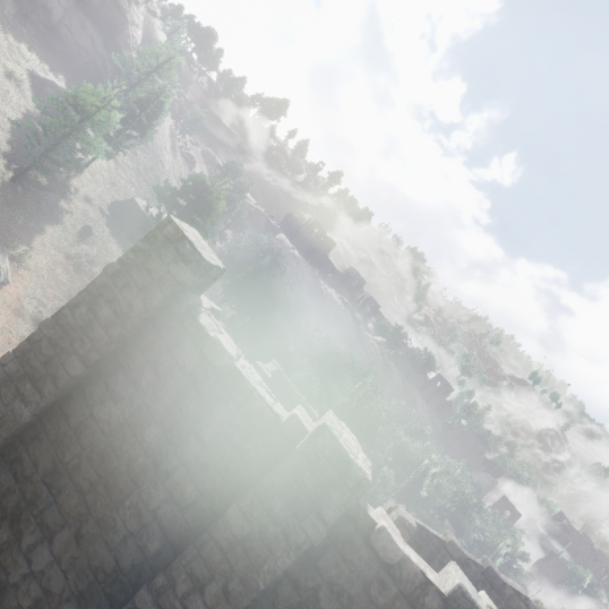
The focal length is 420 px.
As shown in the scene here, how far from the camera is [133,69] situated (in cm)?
4586

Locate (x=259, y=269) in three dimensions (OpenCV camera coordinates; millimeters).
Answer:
(-5045, -4182, 47501)

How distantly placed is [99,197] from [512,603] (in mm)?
40655

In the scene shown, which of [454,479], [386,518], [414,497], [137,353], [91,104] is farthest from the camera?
[454,479]

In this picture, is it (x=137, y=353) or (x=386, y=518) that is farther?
(x=137, y=353)

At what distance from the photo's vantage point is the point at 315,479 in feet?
24.5

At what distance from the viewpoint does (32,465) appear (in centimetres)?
876

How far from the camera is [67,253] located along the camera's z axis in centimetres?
3005

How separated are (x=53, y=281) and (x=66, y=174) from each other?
41.0ft

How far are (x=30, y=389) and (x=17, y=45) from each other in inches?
1643

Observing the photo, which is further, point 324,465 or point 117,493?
point 117,493

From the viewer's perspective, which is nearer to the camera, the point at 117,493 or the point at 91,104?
the point at 117,493

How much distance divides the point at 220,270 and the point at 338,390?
39.7 m

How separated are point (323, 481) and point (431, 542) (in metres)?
11.3

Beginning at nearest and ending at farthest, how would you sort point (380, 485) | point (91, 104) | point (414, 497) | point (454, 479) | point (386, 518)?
point (386, 518) < point (91, 104) < point (380, 485) < point (414, 497) < point (454, 479)

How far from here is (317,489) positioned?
7453 mm

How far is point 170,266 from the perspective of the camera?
8302 mm

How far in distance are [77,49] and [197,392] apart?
52.6 m

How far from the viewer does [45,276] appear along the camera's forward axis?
26569 mm

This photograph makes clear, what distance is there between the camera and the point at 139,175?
171 ft

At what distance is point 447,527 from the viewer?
55.3 metres

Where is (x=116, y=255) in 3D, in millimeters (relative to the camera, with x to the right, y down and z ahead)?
(-15793, -4390, 36129)

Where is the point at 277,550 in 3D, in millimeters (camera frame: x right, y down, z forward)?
(-424, 3989, 7476)
